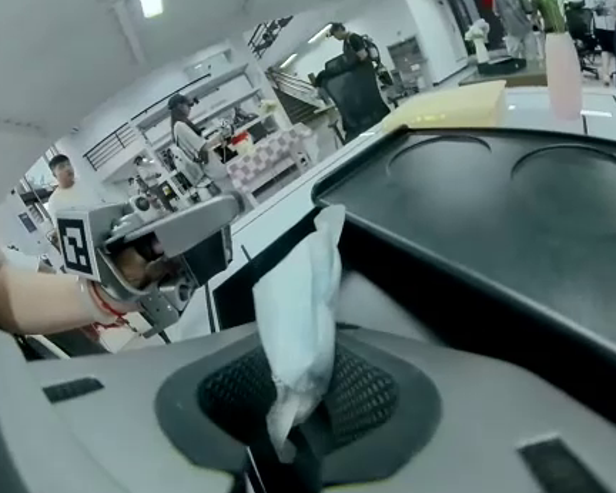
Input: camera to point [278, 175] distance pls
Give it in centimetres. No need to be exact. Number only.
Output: 351
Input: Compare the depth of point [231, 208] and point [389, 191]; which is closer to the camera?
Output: point [389, 191]
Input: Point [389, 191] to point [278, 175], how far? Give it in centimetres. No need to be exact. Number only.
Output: 360
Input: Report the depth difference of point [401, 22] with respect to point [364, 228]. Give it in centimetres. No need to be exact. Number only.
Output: 283
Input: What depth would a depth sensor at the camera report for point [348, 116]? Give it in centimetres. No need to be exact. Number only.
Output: 184
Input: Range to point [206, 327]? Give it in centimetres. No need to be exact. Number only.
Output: 25
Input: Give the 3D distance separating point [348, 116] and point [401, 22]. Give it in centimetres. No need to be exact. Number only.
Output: 410
